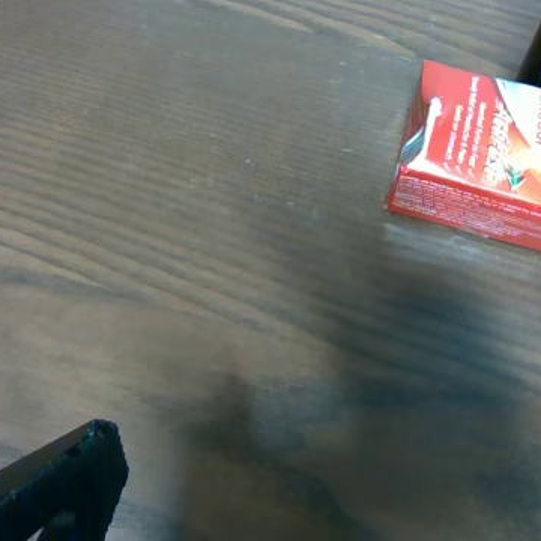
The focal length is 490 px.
distance camera to the red box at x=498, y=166 (centimeters) = 19.9
the red box alignment move from the gripper's centerline (centimeters; use signs: + is right and up) = (+6.4, +2.3)
